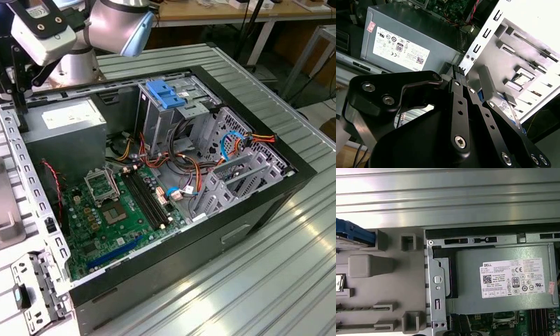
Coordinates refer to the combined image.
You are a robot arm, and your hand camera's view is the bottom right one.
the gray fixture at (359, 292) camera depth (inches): 14
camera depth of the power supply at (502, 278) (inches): 9
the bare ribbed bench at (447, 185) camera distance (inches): 15
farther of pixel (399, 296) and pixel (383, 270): pixel (399, 296)
